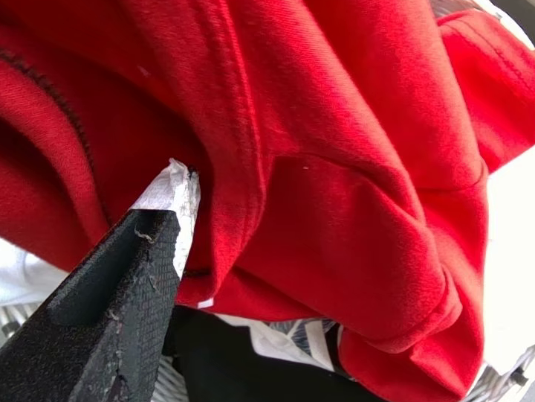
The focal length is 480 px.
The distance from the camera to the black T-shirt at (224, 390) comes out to 316 millimeters.
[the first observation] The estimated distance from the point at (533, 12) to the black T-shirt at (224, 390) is 538 millimeters.
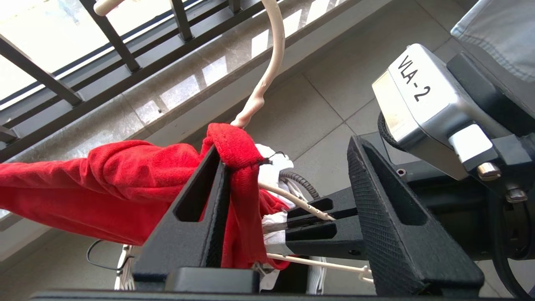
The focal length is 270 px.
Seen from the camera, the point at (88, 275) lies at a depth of 756 millimeters.
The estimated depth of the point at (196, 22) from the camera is 603 millimeters.
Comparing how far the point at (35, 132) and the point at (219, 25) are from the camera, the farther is the point at (219, 25).
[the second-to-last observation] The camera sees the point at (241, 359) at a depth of 306 millimeters.
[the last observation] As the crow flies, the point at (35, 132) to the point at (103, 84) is 150 millimeters.
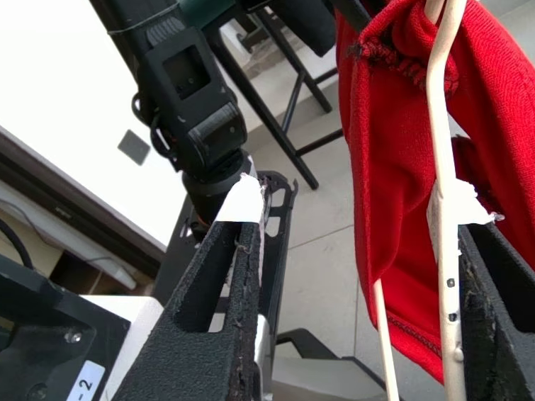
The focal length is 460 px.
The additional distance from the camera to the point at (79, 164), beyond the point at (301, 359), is 669 millimeters.
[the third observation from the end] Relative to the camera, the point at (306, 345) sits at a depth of 266 millimeters.
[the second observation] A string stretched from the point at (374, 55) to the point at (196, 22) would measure 735 millimeters.
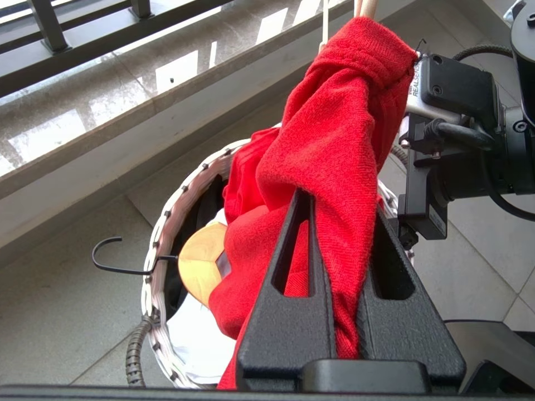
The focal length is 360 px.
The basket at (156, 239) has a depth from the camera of 447 millimeters.
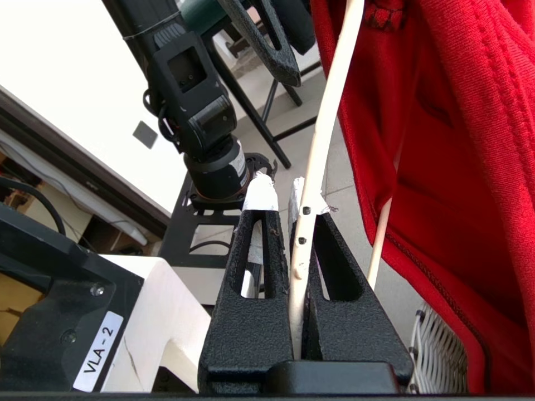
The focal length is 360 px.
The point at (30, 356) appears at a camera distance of 180 millimeters.
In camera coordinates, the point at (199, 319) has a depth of 303 millimeters.
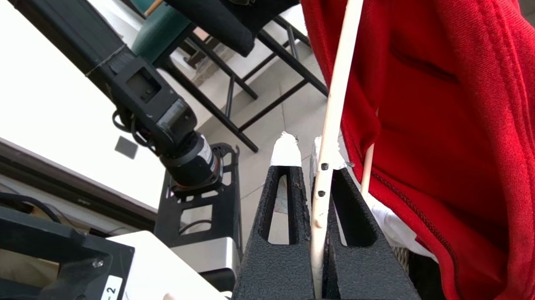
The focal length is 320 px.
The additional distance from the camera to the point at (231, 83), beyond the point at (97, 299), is 1264 millimeters.
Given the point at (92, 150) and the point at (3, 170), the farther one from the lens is the point at (92, 150).
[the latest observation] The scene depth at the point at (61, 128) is 1263 millimeters.
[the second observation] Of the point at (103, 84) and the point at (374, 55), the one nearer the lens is the point at (103, 84).
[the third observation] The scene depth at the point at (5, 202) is 1312 millimeters.
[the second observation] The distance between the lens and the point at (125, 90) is 609 millimeters.
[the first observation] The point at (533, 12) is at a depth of 534 millimeters.
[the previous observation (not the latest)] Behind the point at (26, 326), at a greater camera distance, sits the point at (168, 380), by 115 millimeters.
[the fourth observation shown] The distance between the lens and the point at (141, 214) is 798 millimeters.
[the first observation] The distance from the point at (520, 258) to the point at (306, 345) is 130 millimeters.
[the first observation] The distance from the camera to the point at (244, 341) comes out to 305 millimeters.
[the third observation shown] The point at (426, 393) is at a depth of 760 millimeters.
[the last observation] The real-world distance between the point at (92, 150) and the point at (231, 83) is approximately 651 millimeters.
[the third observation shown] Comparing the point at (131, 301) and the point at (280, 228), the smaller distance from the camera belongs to the point at (131, 301).
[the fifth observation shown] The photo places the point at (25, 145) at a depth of 1162 millimeters.
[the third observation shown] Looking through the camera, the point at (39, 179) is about 1332 millimeters away.
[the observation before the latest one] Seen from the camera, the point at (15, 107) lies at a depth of 1085 millimeters.
